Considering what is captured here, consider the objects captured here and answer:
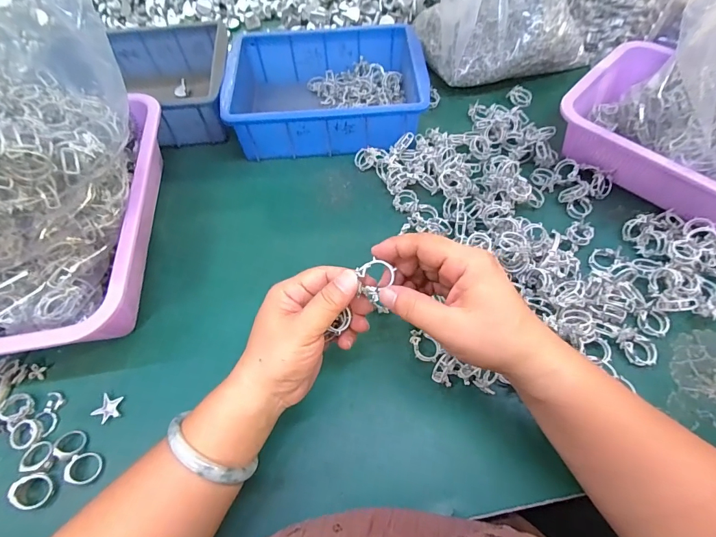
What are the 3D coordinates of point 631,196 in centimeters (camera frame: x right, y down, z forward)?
(31.2, -8.3, 41.7)

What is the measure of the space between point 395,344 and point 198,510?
199 mm

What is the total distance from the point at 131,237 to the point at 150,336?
0.328 feet

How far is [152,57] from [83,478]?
0.542m

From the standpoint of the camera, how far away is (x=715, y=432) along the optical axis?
30.2 centimetres

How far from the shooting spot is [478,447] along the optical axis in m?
0.306

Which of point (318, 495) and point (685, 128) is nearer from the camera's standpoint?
point (318, 495)

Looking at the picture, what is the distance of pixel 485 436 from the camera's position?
30.9cm

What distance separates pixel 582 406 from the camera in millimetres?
215

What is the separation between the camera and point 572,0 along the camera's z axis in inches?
21.42

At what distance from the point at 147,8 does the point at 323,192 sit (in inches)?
18.68

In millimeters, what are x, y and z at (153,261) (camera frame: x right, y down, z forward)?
(-227, -8, 405)

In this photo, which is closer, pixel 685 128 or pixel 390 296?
pixel 390 296

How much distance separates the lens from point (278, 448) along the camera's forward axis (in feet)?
0.994

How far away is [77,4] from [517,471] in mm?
862

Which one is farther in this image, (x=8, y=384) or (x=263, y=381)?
(x=8, y=384)

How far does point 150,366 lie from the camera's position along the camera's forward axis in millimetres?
343

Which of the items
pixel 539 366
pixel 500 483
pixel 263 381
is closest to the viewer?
pixel 539 366

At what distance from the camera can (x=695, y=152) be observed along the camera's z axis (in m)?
0.352

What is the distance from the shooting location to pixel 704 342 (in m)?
0.339

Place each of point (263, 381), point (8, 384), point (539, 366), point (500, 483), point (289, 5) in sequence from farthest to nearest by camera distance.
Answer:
point (289, 5) > point (8, 384) > point (500, 483) > point (263, 381) > point (539, 366)

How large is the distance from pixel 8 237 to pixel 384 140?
0.365 meters

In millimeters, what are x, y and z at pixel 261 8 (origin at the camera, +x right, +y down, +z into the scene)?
(-166, -447, 629)
